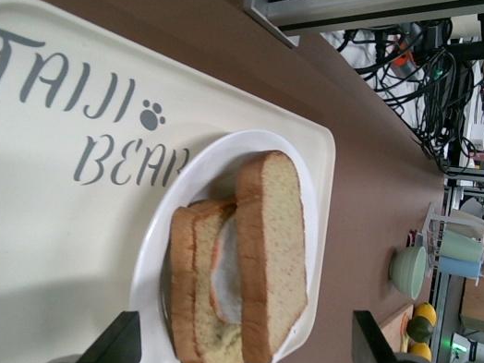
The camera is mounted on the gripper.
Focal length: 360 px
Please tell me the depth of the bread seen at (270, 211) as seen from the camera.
0.249 metres
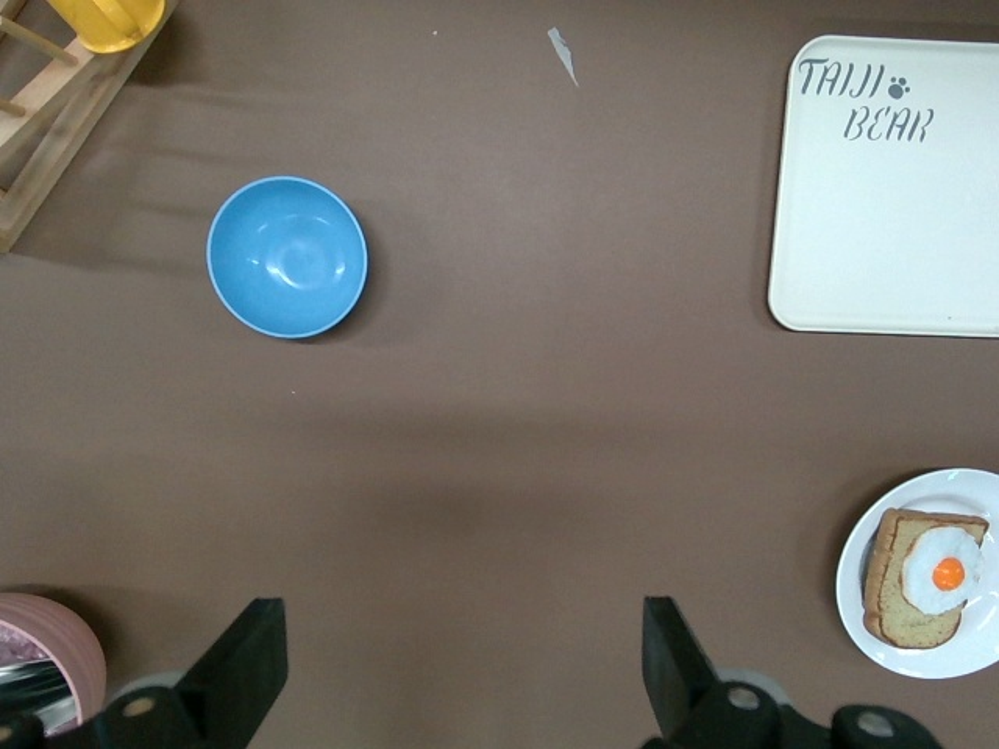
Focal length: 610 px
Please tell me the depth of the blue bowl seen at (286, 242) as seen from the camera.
0.541 metres
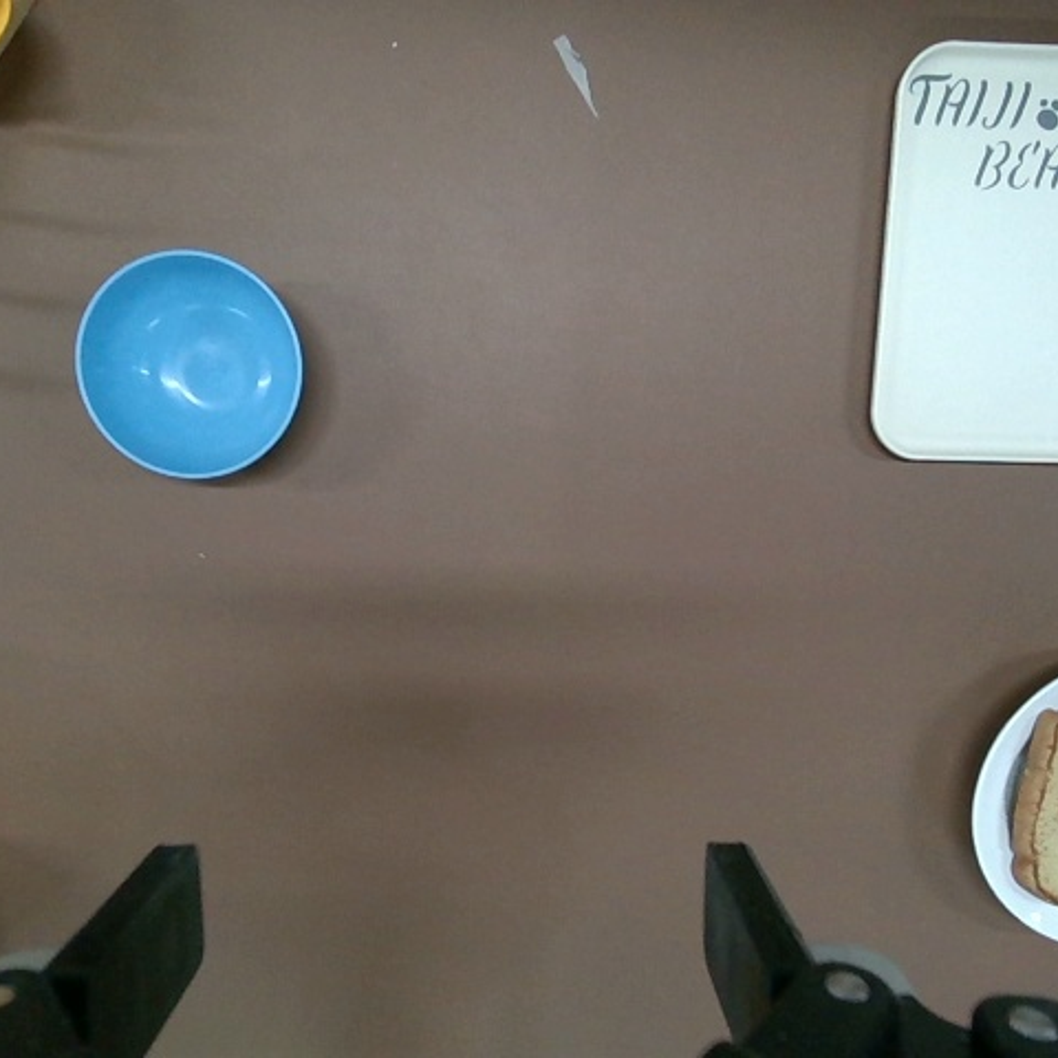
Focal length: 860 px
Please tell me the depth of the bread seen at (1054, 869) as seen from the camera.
0.588 metres
